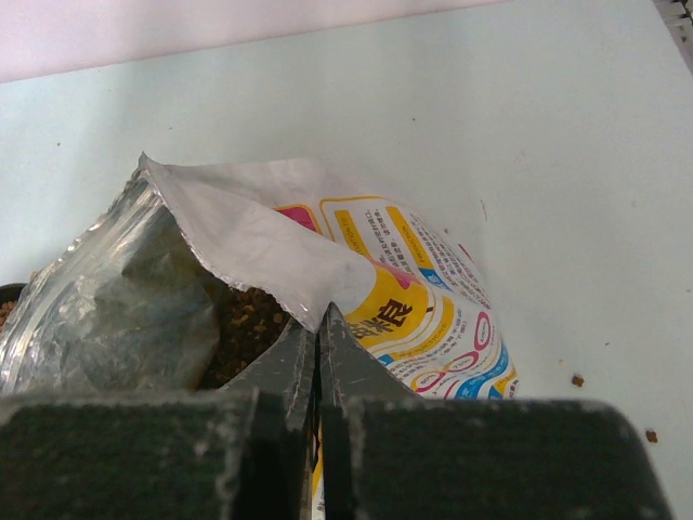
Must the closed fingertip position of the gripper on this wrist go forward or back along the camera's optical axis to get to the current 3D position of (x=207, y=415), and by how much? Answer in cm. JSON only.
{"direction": "back", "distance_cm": 11.5}

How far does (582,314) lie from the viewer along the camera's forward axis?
1.389ft

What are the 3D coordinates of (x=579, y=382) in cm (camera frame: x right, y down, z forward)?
(19.3, 10.2, 39.6)

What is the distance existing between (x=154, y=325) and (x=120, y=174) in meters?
0.387

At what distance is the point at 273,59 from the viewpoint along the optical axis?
626 millimetres

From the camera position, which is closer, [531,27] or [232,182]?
[232,182]

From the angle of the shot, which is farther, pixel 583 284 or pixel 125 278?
pixel 583 284

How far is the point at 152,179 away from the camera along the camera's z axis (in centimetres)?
17.8

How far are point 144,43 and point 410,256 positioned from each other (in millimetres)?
626

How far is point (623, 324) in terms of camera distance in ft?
1.363

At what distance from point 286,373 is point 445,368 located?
12.8 centimetres

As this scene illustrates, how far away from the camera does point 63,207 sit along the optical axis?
55.4 centimetres

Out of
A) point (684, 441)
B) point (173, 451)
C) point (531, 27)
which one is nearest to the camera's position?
point (173, 451)

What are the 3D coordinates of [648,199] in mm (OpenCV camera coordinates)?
(292, -58, 466)

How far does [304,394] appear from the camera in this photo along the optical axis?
81 millimetres

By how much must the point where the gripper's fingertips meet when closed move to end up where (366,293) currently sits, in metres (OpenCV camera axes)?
(0.015, -0.007, 0.003)

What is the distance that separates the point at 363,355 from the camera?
0.101 meters

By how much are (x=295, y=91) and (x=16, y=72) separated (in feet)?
1.458

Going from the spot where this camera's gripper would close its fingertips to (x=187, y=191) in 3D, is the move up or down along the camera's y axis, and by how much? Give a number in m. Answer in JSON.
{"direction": "up", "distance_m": 0.045}

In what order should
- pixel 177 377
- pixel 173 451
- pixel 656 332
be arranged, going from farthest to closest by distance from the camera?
1. pixel 656 332
2. pixel 177 377
3. pixel 173 451

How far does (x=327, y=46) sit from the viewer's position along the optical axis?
2.042ft

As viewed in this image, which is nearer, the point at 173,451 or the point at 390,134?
the point at 173,451

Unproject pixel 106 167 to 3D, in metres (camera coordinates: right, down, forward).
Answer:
(-0.306, -0.118, 0.575)

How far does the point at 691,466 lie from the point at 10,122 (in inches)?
34.23

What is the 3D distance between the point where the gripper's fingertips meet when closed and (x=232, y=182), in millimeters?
88

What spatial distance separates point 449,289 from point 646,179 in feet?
1.286

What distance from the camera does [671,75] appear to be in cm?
53.2
